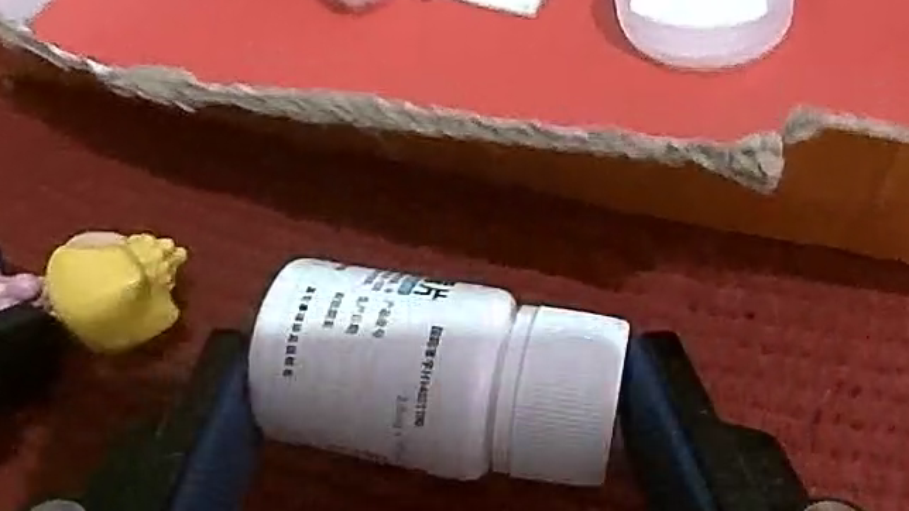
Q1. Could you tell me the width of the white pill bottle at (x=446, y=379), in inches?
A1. Just about 1.0 inches.

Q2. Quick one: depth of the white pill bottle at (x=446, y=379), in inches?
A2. Roughly 4.0 inches from the viewpoint.

